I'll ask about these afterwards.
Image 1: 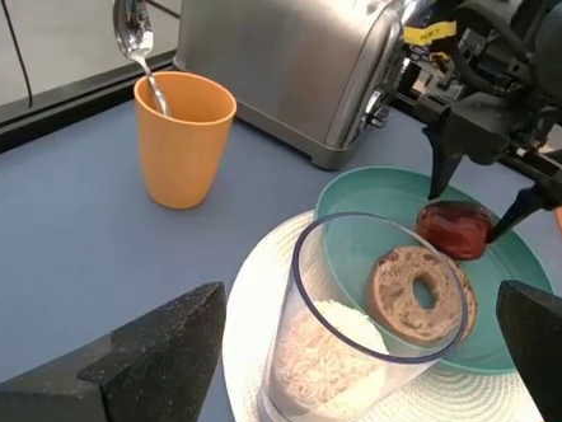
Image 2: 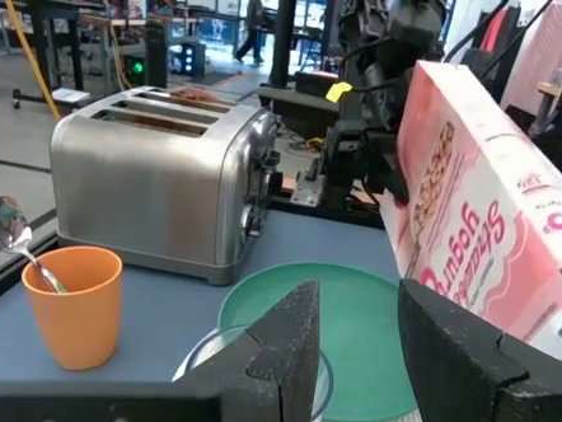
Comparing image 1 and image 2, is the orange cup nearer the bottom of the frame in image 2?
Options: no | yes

yes

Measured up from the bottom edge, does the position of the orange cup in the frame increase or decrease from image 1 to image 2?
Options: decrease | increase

decrease

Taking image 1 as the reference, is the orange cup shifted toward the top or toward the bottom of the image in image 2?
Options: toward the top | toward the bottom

toward the bottom

